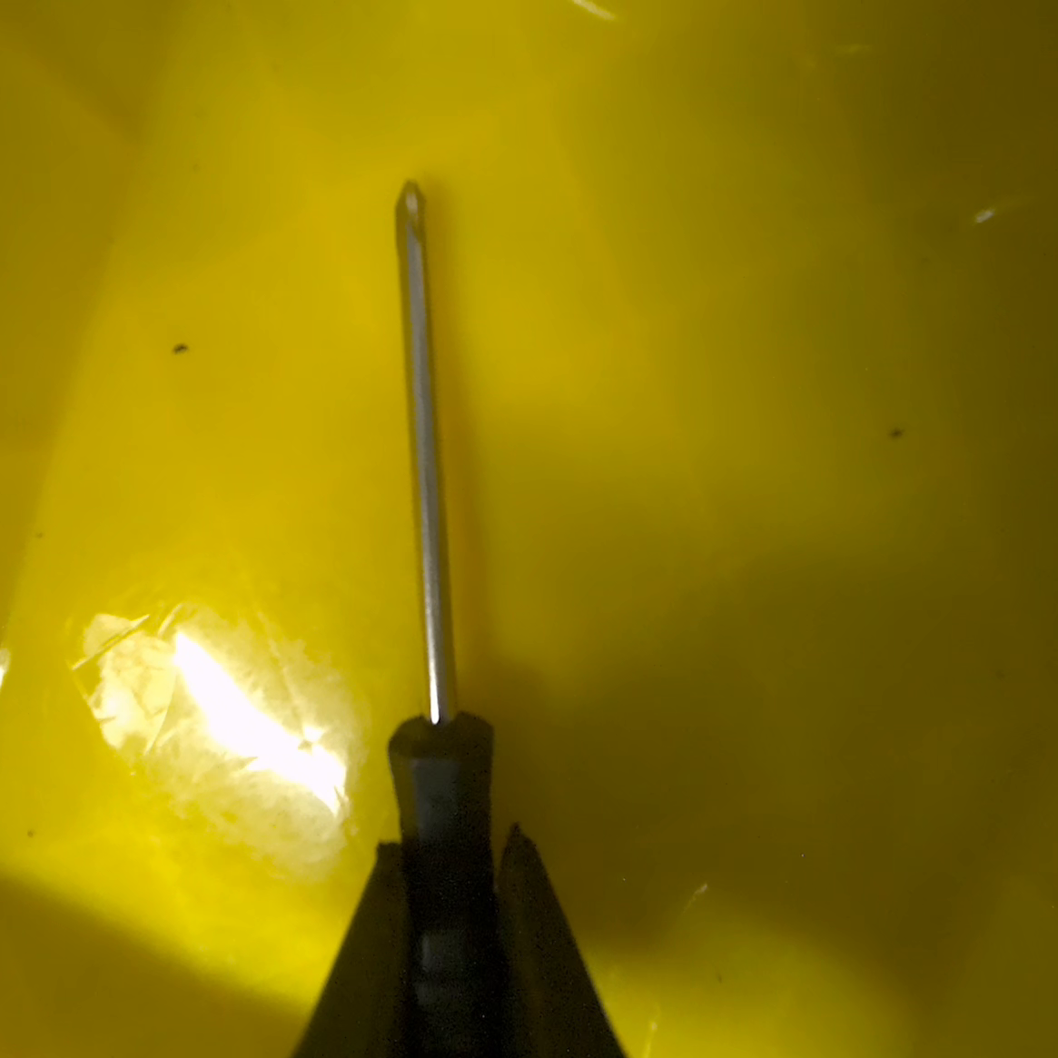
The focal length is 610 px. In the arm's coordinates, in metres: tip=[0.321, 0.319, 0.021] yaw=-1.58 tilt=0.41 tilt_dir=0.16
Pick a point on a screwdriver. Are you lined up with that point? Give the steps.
Screwdriver: pixel (443, 775)
Going straight down, the gripper lands at: (474, 888)
Error right in the image ≈ -0.003 m
Error up in the image ≈ 0.022 m
Image right, in the arm's axes = (cos(yaw), sin(yaw)) = (cos(-1.58), sin(-1.58)) = (-0.009, -1.000)
Image up, in the arm's axes = (-sin(yaw), cos(yaw)) = (1.000, -0.009)
Move = error right * image right + error up * image up = -0.003 * (-0.009, -1.000) + 0.022 * (1.000, -0.009) = (0.022, 0.003) m
New position = tip + move = (0.321, 0.319) + (0.022, 0.003) = (0.343, 0.322) m
Length of the move = sqrt(0.022^2 + 0.003^2) = 0.022 m
Lined up (within 0.02 m)? 0.022 >= 0.02, so no
